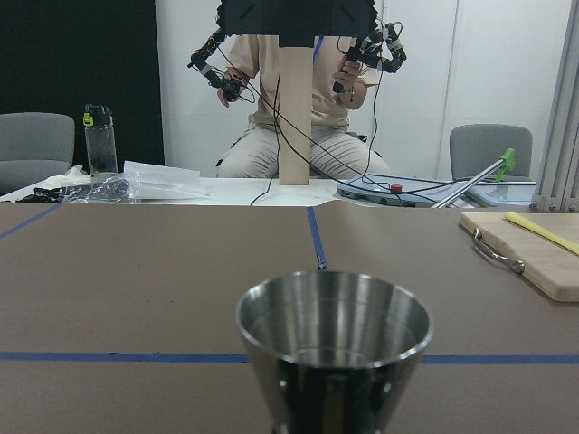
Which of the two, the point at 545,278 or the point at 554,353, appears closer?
the point at 554,353

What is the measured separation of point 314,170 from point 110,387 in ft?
4.74

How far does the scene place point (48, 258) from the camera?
0.47m

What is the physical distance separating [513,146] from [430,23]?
884 mm

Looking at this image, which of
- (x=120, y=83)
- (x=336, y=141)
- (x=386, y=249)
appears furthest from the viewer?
(x=120, y=83)

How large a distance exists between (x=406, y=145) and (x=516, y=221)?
7.061 ft

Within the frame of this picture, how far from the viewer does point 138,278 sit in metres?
0.43

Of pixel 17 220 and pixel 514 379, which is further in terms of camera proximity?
pixel 17 220

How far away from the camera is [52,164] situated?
2.25m

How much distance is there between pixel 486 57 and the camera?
2.48 meters

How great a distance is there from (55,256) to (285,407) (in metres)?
0.38

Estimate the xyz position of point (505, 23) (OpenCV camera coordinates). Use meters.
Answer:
(1.247, -1.134, 2.427)

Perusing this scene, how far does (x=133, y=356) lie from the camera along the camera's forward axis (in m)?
0.30

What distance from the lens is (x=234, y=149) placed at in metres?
1.52

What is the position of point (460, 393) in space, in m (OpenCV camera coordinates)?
(0.111, 0.114, 0.273)

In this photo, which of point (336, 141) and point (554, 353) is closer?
point (554, 353)

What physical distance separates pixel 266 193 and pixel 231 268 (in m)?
0.74

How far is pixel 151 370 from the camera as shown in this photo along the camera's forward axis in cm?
29.1

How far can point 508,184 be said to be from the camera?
1206mm

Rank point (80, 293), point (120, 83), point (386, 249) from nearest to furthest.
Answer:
point (80, 293) → point (386, 249) → point (120, 83)

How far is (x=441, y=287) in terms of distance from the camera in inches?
16.48

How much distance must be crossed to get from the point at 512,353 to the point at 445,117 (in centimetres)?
249.5

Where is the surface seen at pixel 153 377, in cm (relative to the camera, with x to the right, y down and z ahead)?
(-9.2, 10.7, 28.4)
